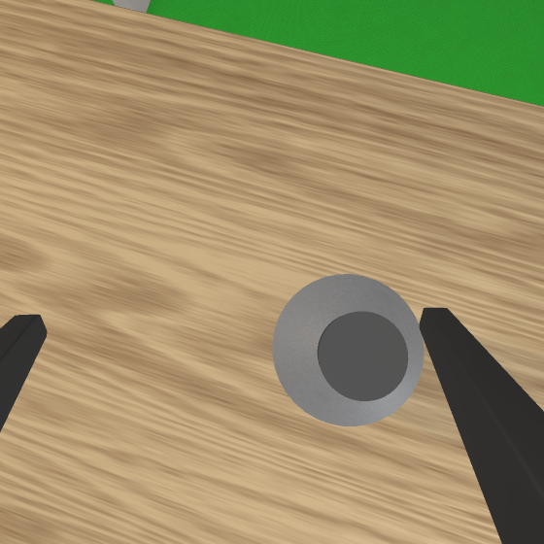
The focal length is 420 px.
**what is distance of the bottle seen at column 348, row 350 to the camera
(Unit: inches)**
Roughly 5.6 inches.

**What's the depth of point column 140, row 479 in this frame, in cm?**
Close to 31.2 centimetres.

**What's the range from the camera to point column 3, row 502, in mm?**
Depth: 317 millimetres.

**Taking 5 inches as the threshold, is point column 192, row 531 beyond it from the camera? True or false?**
True.

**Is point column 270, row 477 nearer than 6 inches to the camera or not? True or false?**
False.

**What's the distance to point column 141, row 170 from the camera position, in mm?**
Roughly 344 millimetres.

